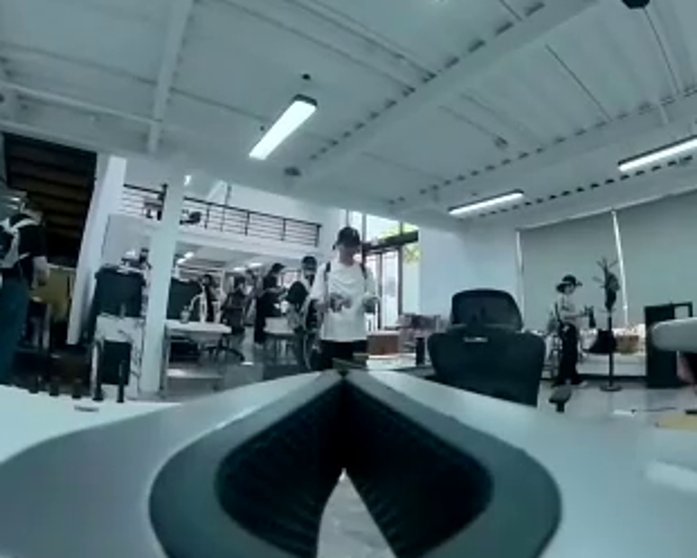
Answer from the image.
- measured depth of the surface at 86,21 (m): 1.7
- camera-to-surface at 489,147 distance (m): 3.6
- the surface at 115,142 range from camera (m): 3.3
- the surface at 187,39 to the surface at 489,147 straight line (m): 3.3
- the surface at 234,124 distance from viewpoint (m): 3.3
